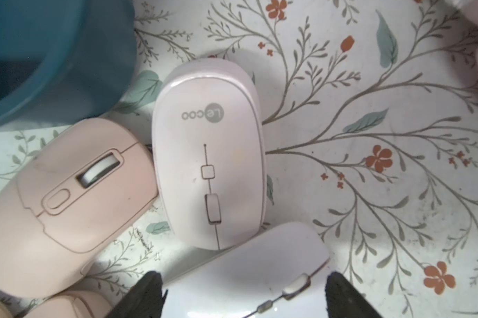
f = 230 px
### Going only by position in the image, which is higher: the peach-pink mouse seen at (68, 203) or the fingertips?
the peach-pink mouse seen at (68, 203)

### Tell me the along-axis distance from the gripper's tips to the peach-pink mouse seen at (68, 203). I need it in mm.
~27 mm

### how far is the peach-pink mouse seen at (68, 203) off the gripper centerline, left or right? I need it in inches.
3.3 in left

